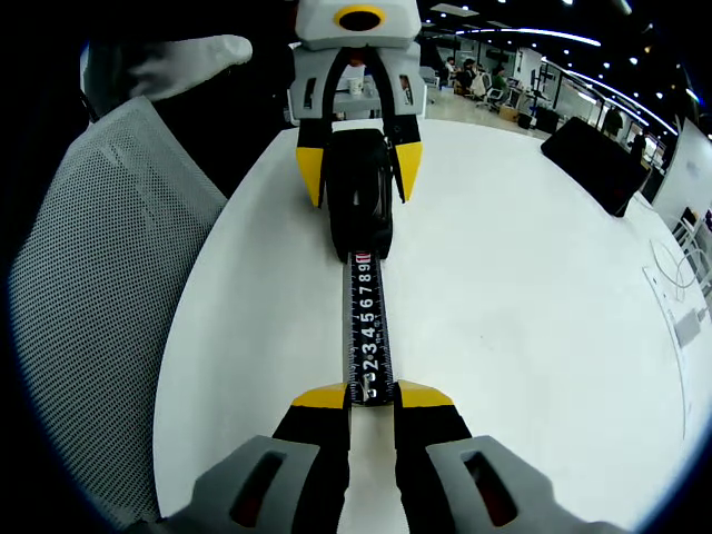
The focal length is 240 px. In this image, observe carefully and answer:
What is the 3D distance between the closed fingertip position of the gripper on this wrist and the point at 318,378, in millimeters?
32

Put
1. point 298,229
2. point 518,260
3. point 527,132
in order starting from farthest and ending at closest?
point 527,132, point 298,229, point 518,260

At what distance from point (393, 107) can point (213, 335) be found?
0.21 metres

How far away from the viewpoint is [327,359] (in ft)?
0.44

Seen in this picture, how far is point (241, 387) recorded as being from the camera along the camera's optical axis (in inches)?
4.82

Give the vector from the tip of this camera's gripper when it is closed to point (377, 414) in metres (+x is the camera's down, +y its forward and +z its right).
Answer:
(0.016, -0.011, 0.003)

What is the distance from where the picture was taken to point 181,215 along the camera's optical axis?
0.697 feet

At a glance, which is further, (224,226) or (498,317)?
(224,226)

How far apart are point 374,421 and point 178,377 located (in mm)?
145

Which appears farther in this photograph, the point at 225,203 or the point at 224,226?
the point at 225,203

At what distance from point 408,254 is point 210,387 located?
179 mm

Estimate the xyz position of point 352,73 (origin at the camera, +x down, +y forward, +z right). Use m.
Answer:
(-0.922, 0.801, -0.063)

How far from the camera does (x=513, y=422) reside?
10.1cm

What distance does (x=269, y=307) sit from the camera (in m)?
0.16

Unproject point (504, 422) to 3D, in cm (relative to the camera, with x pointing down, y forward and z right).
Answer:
(8.8, 10.2, 8.2)

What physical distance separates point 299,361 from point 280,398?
0.089 feet

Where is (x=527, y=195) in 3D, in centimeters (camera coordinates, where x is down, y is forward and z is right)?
(-10.2, 24.3, 21.1)

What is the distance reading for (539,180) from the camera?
10.70 inches

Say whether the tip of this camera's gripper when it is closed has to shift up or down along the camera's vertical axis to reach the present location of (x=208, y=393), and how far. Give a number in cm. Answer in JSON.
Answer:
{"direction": "down", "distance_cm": 1.9}

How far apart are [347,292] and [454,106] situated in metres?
4.43

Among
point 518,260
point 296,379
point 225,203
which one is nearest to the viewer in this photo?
point 296,379

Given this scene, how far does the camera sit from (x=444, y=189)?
24.2 cm

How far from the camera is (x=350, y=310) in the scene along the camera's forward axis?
0.14 m

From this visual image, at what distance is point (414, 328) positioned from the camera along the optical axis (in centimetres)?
14.6

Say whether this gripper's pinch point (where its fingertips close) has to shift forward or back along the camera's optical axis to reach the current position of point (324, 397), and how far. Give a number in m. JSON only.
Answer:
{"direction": "back", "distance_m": 0.042}

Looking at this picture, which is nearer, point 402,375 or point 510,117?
point 402,375
